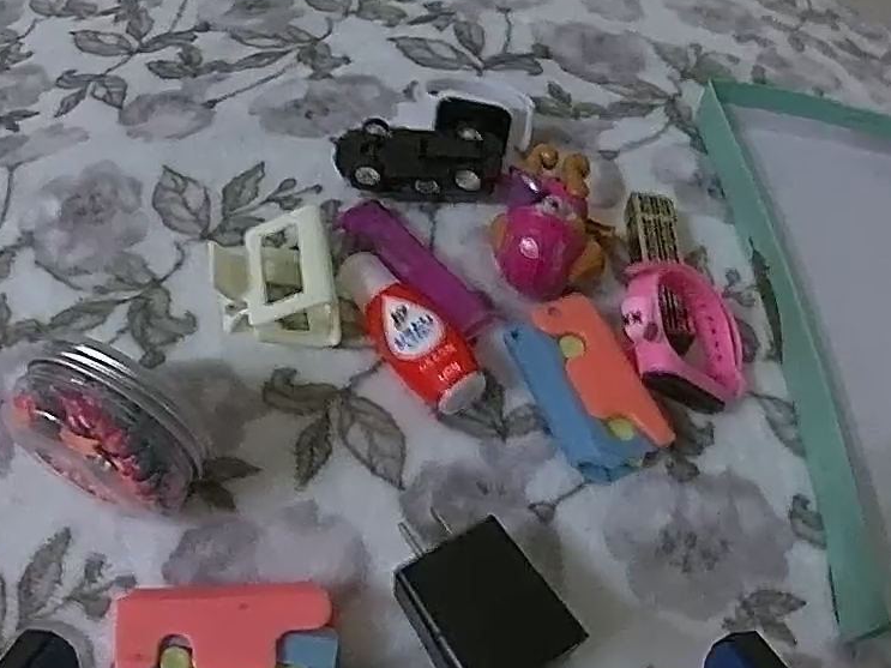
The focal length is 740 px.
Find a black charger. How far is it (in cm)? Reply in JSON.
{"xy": [489, 614], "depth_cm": 21.5}
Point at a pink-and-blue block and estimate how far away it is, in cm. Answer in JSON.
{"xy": [226, 660], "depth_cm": 21.5}
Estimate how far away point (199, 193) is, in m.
0.33
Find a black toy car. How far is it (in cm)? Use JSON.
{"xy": [421, 158], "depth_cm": 31.2}
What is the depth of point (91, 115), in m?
0.36
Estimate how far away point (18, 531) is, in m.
0.25
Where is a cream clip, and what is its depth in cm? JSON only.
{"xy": [277, 281], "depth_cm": 28.0}
